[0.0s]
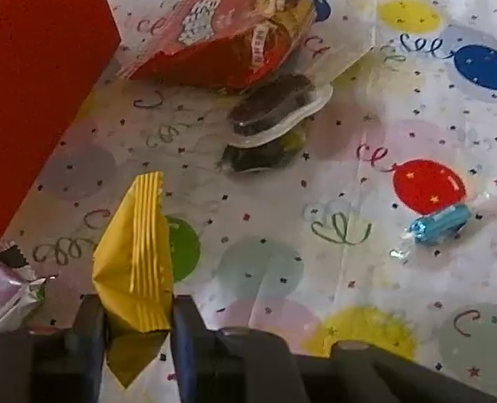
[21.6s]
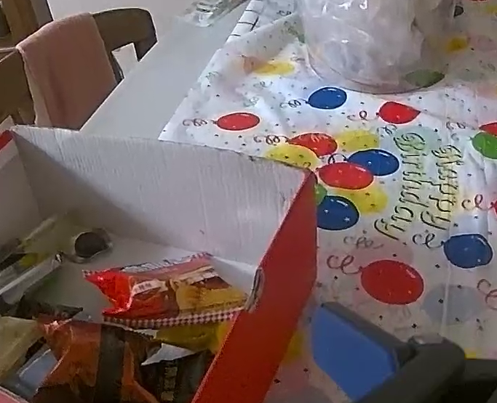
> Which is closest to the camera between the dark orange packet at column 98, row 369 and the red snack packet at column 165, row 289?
The dark orange packet sits closer.
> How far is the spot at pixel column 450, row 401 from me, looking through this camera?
It's about 0.084 m away.
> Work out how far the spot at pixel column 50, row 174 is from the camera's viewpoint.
The spot at pixel column 50, row 174 sits about 0.470 m away.
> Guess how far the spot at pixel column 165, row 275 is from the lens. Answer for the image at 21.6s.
I'd estimate 0.356 m.
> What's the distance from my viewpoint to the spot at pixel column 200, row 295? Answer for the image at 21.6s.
That's 0.352 m.
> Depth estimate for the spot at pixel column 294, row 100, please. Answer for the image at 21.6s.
Roughly 0.636 m.
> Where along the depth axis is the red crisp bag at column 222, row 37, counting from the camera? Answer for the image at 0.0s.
0.313 m, roughly.
